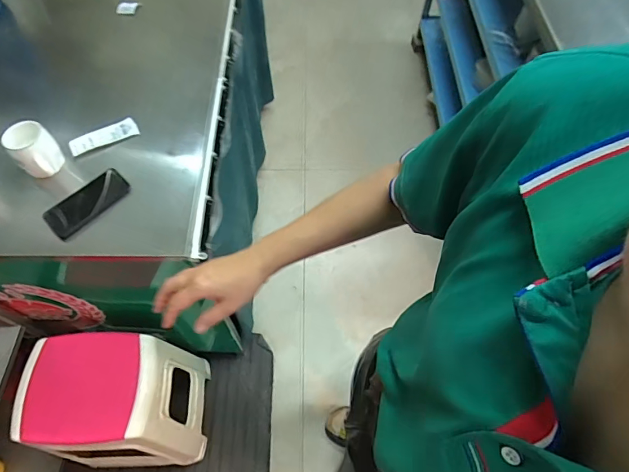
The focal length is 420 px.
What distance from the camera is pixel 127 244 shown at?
861mm

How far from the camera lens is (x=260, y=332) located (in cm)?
149.5

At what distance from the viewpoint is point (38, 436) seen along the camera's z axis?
2.884ft

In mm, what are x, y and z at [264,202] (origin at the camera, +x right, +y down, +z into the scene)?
(-215, -141, 1706)

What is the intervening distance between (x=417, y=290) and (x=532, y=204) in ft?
4.588

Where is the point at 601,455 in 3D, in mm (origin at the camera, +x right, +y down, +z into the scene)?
(134, 103, 221)

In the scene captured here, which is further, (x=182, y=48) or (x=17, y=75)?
(x=17, y=75)

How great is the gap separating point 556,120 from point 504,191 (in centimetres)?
4.7

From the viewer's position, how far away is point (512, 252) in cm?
26.1

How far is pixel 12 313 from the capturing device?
1.007 meters

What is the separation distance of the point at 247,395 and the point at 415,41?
1776 millimetres

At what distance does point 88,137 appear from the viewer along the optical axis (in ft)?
2.908

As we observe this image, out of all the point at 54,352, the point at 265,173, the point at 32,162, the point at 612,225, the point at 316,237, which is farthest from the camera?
the point at 265,173

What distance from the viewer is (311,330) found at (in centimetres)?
149.1

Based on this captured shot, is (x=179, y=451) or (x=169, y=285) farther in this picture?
(x=179, y=451)

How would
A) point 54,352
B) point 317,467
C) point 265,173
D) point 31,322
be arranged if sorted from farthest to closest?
point 265,173 > point 317,467 > point 31,322 > point 54,352

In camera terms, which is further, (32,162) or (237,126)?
(237,126)

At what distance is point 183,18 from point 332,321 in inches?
42.95

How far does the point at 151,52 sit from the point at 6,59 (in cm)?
53.7

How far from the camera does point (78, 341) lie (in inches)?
38.60

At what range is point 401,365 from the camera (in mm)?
421

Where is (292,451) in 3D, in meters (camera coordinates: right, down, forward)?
(-0.075, 0.662, 1.338)
